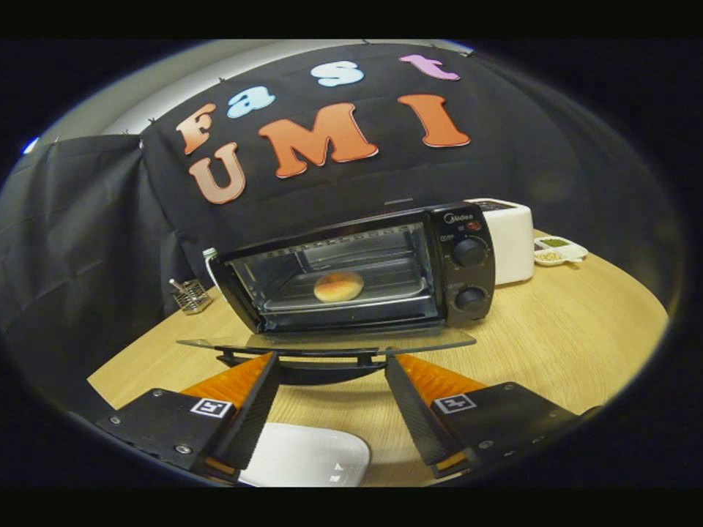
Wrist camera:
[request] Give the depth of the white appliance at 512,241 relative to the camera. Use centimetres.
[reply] around 33 centimetres
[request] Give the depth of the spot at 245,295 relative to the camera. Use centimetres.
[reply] around 34 centimetres
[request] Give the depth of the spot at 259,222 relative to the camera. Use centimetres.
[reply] around 100 centimetres
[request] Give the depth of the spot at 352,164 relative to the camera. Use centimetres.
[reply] around 83 centimetres
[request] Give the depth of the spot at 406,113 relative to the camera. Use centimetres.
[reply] around 70 centimetres
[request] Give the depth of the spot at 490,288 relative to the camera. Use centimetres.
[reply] around 25 centimetres
